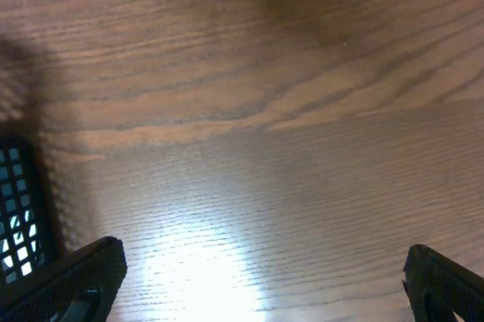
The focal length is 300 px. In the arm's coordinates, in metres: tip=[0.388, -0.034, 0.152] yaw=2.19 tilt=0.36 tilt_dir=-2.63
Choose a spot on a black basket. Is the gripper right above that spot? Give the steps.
Black basket: pixel (11, 242)
Going straight down, the gripper lands at: (255, 182)
Offset right in the picture ≈ -0.177 m
Offset up in the picture ≈ -0.038 m
Picture right, in the arm's axes = (cos(yaw), sin(yaw)) = (cos(2.19), sin(2.19)) = (-0.580, 0.814)
Picture up, in the arm's axes = (-sin(yaw), cos(yaw)) = (-0.814, -0.580)
Move = offset right × picture right + offset up × picture up = -0.177 × (-0.580, 0.814) + (-0.038) × (-0.814, -0.580) = (0.134, -0.122) m
Goal = tip + move = (0.388, -0.034) + (0.134, -0.122) = (0.522, -0.156) m
Distance to move = √(0.134² + (-0.122)²) = 0.181 m
Lined up (within 0.02 m)? 0.181 ≥ 0.02, so no
